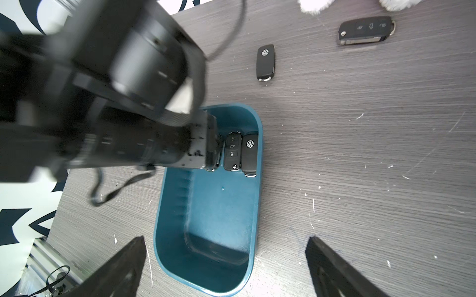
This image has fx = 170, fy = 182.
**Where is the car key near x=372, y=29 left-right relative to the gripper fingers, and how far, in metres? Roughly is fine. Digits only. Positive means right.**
0.21

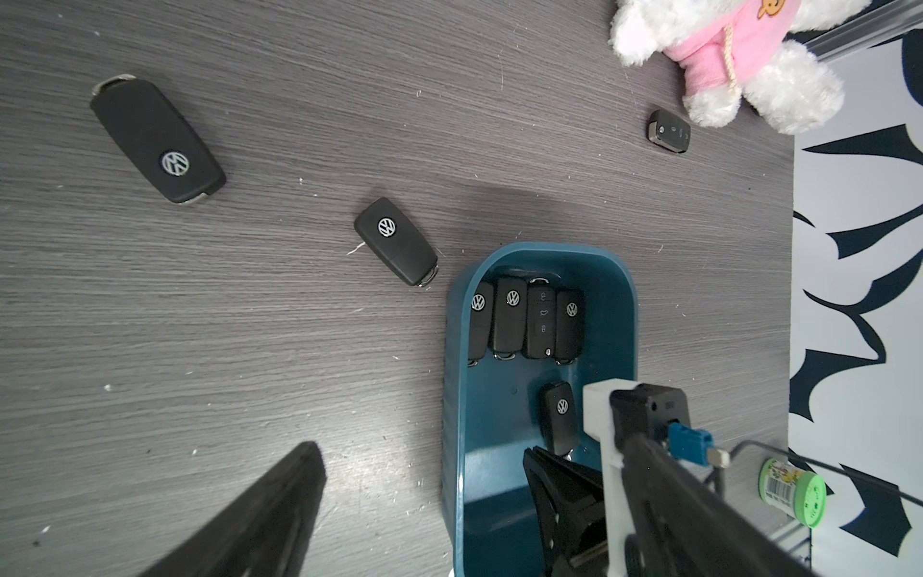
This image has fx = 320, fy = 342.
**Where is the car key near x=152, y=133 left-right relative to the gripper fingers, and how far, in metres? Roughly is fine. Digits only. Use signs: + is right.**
-0.18

